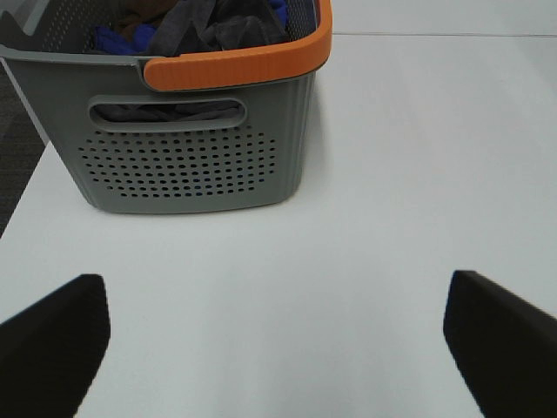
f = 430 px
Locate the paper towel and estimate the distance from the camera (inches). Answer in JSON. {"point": null, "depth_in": null}
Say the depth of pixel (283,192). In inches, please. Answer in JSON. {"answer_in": 17.4}
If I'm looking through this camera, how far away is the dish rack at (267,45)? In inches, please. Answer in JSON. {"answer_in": null}
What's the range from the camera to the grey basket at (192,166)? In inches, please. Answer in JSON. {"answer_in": 15.2}
